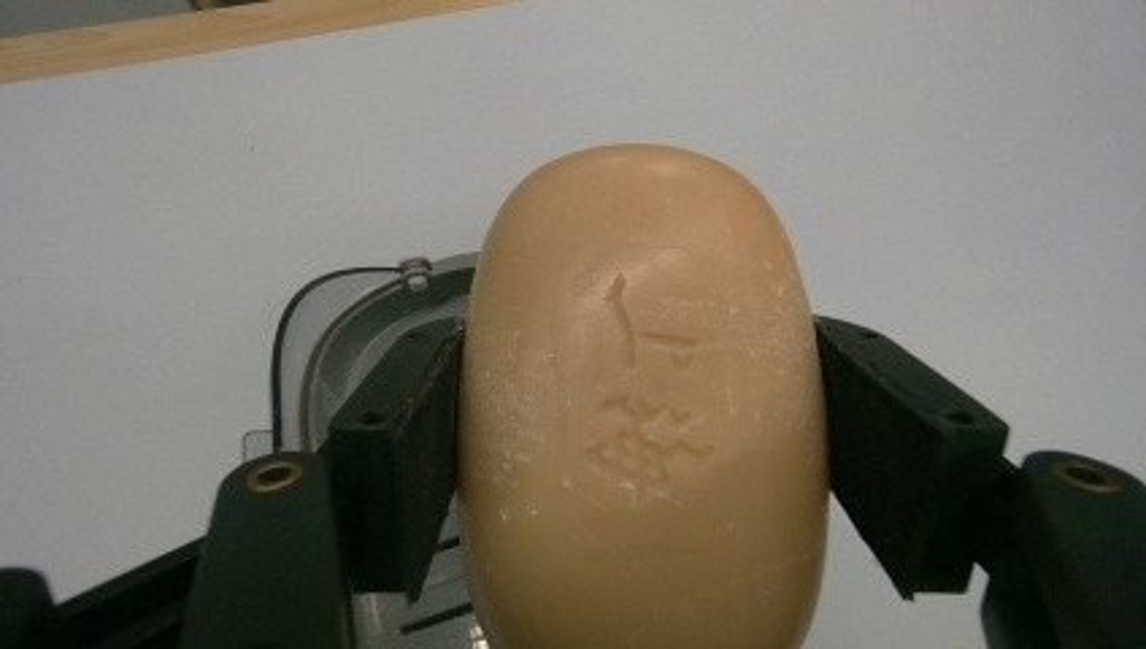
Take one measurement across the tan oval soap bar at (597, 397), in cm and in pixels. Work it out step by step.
Physical size: about 5.0 cm
Edge pixels: (463, 397), (820, 397)
Apparent size = 820 - 463 = 357 px
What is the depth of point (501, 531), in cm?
7.4
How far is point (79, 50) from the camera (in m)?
0.310
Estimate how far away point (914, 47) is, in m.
0.344
